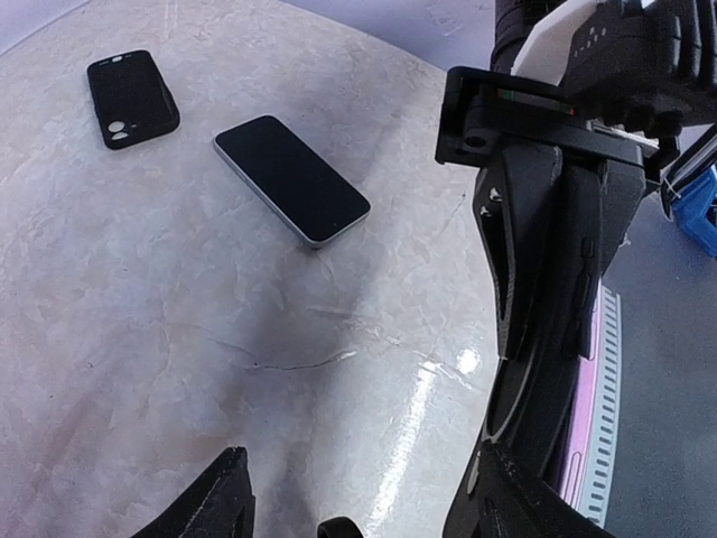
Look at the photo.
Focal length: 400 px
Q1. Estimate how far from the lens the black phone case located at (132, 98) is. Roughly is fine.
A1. 32 cm

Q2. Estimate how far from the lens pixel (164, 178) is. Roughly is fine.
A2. 30 cm

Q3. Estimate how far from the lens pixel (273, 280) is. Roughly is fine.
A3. 29 cm

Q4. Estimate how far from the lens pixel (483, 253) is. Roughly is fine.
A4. 36 cm

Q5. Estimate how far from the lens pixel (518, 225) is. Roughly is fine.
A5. 12 cm

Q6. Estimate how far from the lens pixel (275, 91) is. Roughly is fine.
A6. 39 cm

